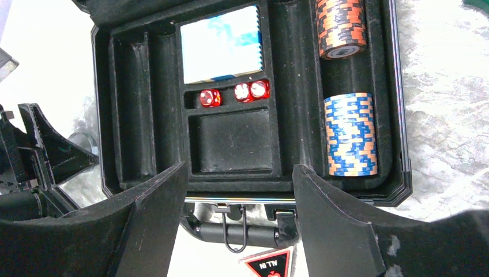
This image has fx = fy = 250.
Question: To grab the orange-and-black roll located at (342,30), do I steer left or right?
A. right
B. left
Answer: A

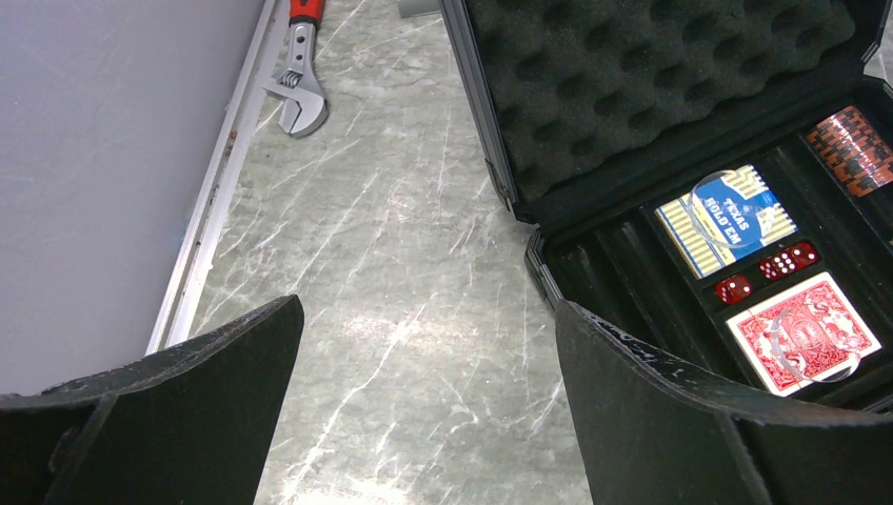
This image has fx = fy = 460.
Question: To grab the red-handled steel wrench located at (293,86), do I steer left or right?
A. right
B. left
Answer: B

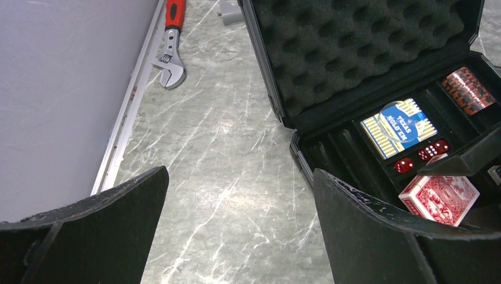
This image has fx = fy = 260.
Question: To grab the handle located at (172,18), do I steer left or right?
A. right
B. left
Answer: B

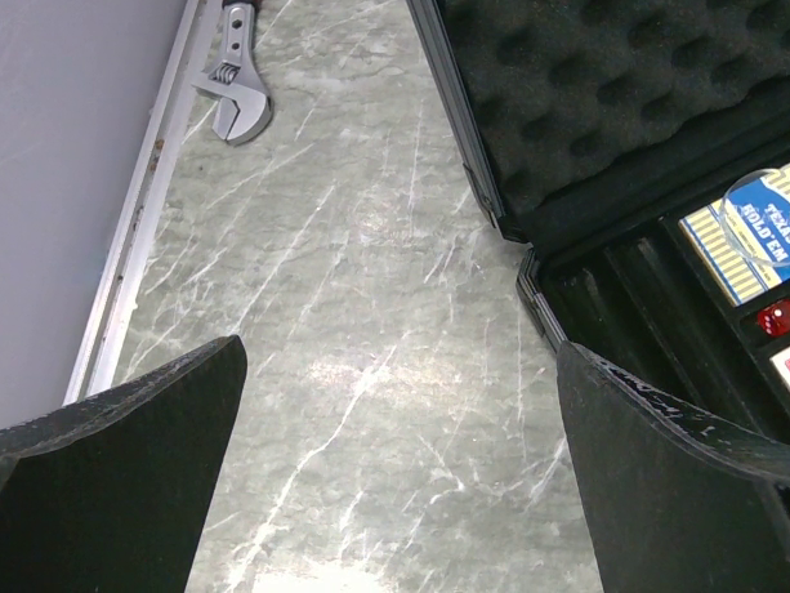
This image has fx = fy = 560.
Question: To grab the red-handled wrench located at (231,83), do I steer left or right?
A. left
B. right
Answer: A

